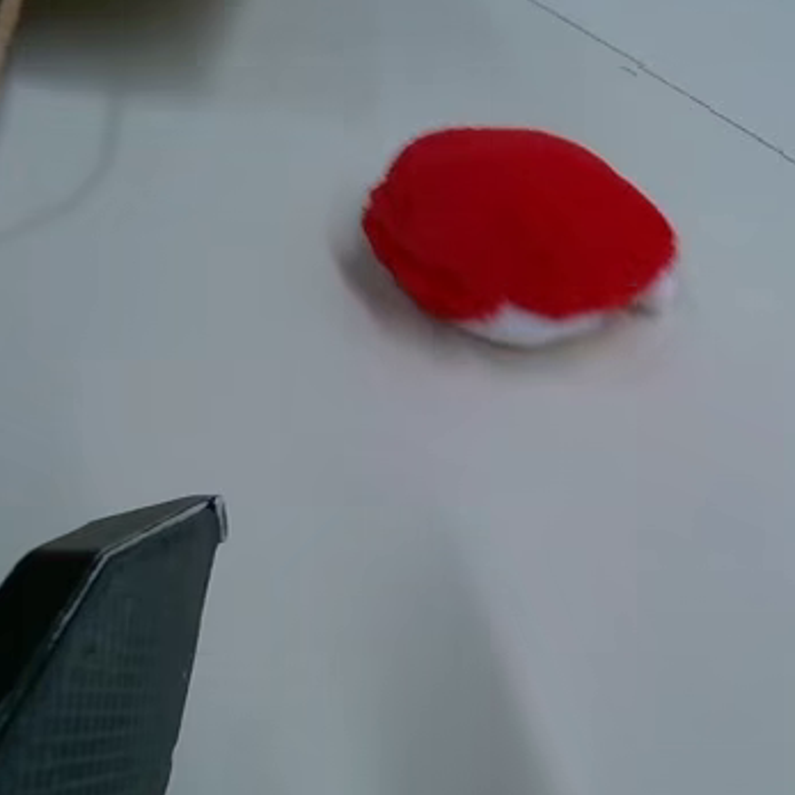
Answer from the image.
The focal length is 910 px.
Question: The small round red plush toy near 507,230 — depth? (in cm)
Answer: It's roughly 20.9 cm from the lens.

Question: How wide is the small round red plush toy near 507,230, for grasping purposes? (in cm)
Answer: About 7.6 cm, judging by the image.

